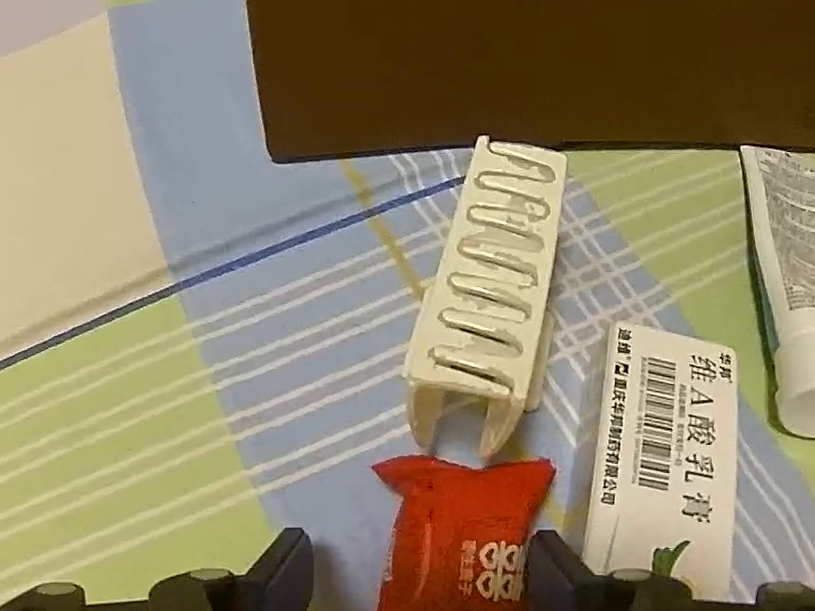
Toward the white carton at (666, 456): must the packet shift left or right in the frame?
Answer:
right
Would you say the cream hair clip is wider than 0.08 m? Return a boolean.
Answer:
False
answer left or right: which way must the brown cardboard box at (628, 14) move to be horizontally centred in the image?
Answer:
left
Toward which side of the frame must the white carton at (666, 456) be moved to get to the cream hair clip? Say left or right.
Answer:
left
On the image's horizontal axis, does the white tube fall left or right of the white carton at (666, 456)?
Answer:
right
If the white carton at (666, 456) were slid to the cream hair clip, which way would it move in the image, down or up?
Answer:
up
